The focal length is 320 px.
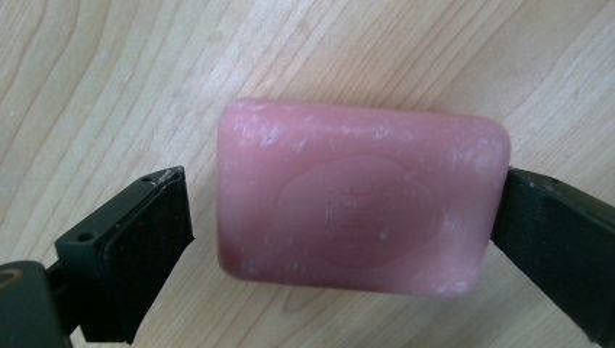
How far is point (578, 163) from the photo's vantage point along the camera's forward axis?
105mm

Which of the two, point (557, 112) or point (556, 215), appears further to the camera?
point (557, 112)

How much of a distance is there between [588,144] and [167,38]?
143mm

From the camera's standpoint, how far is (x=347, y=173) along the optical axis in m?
0.068

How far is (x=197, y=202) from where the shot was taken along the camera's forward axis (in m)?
0.116

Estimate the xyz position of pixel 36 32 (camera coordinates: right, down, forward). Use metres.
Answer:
(-0.089, -0.047, 0.103)

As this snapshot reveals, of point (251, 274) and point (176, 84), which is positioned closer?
point (251, 274)

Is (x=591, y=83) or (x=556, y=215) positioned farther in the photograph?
(x=591, y=83)

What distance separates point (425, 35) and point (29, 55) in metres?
0.130

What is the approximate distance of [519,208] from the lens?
76 mm

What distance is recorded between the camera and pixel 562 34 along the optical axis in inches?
3.76

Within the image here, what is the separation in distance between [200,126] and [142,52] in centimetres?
3.0

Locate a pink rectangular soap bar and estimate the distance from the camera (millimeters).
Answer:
[358,196], 70 millimeters

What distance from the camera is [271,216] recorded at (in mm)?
72

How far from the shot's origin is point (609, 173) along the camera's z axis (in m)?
0.106

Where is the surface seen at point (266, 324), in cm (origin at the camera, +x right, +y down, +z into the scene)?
(-1.7, 6.2, 12.9)

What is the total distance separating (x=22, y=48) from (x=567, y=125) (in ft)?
0.599

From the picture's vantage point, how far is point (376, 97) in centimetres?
10.3
